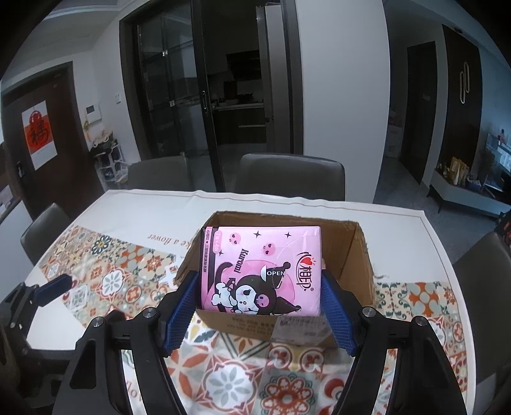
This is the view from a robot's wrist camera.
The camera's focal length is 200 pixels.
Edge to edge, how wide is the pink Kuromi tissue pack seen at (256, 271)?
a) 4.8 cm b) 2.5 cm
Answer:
a
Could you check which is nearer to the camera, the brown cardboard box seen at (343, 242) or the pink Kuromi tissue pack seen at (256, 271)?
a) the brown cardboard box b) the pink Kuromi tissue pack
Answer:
b
